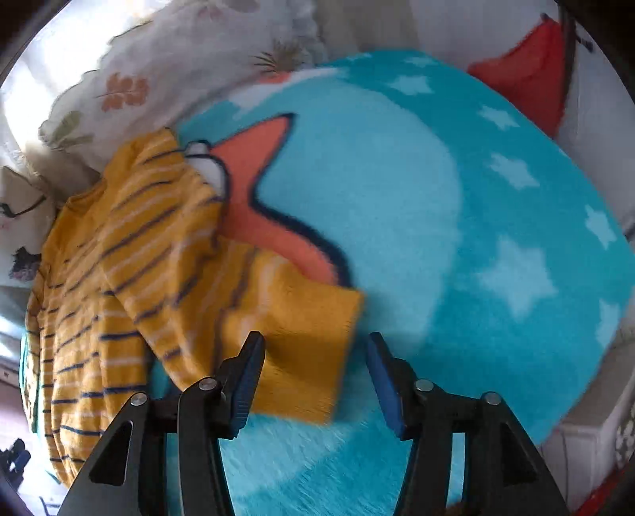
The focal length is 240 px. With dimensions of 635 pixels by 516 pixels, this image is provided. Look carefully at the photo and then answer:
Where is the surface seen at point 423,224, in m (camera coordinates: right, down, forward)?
(0.073, -0.032, 0.149)

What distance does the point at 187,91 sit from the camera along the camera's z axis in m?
0.245

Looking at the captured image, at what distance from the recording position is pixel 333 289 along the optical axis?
13.3 cm

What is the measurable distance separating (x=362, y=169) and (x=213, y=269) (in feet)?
0.452

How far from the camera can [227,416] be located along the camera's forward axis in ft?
0.205

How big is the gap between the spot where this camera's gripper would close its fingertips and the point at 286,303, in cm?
2.5

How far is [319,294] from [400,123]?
0.191m

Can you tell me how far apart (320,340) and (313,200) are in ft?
0.347

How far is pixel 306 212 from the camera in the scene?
6.91 inches

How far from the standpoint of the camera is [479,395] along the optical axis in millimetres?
97

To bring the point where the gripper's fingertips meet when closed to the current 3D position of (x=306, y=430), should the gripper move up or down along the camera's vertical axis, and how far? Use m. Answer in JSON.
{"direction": "down", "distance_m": 0.050}

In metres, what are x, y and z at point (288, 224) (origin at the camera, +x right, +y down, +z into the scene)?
(-0.019, -0.034, 0.173)

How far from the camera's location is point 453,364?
10.9 cm

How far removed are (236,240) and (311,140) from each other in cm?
12.3

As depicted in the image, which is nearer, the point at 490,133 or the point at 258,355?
the point at 258,355

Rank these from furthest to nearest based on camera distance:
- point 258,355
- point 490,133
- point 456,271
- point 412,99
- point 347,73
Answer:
point 347,73
point 412,99
point 490,133
point 456,271
point 258,355

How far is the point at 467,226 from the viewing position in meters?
0.139

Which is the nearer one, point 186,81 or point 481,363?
point 481,363

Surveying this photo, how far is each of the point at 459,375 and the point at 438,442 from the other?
0.074 m

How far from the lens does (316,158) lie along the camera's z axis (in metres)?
0.200

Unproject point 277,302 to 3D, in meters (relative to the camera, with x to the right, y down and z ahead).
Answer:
(-0.020, 0.017, 0.134)

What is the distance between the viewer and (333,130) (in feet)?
0.698

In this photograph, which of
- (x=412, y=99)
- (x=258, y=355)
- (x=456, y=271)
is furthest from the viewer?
(x=412, y=99)

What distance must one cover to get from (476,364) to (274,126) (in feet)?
0.924

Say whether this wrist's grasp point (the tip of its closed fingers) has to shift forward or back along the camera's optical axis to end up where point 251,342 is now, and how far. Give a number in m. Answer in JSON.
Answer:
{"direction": "back", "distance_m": 0.025}

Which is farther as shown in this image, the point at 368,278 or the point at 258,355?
the point at 368,278

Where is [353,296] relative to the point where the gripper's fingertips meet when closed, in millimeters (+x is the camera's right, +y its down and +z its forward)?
(20, -23, 3)
